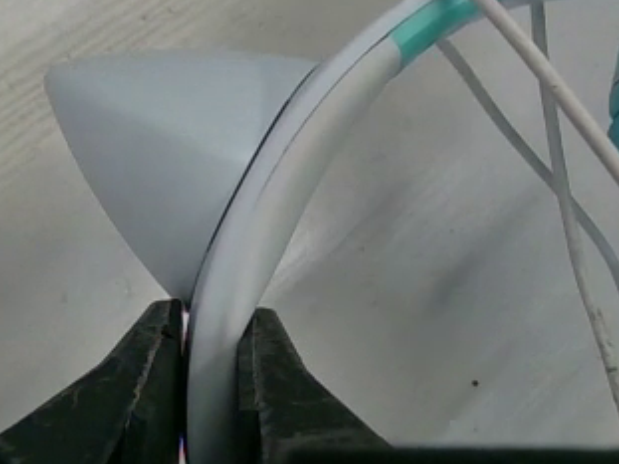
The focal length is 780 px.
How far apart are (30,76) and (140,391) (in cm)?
15.4

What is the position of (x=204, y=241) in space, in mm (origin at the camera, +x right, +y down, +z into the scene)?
(-18, 2, 131)

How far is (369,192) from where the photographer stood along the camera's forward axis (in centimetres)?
27.0

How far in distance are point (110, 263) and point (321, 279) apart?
71 mm

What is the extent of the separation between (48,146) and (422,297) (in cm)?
13.7

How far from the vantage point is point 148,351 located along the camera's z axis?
11.6 centimetres

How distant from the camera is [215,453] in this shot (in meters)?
0.123

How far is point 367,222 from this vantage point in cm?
27.0

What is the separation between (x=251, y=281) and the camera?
0.418 ft

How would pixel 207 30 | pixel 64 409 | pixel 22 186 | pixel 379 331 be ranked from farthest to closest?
pixel 379 331 → pixel 207 30 → pixel 22 186 → pixel 64 409

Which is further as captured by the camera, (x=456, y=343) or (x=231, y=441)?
(x=456, y=343)

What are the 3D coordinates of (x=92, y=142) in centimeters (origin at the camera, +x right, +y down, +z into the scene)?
(-3.9, -1.6, 13.9)

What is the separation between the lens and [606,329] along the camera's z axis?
1.015ft

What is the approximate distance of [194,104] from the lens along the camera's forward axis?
0.437 feet

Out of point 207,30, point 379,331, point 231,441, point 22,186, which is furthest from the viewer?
point 379,331

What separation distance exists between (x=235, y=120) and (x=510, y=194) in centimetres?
18.3

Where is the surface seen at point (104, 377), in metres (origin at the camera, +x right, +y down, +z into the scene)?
(-0.028, 0.020, 0.106)

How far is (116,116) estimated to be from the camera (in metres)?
0.136

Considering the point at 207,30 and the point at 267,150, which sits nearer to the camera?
the point at 267,150

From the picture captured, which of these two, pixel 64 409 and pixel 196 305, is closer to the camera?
pixel 64 409

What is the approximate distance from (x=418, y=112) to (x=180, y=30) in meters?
0.088

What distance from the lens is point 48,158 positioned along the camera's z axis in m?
0.227
